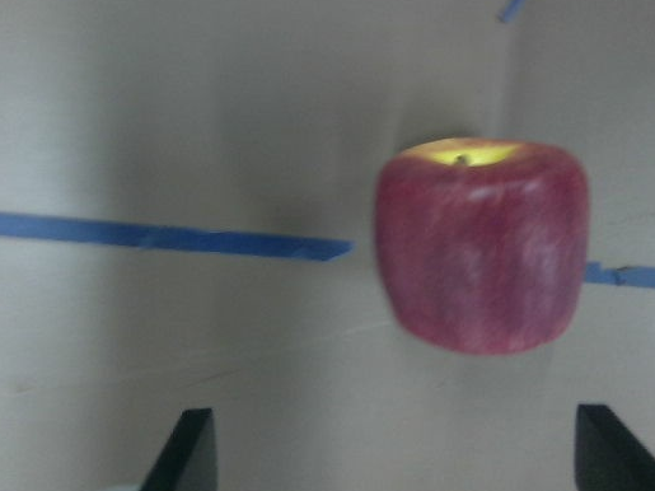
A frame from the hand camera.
How far the fingers are from the apple?
66 millimetres
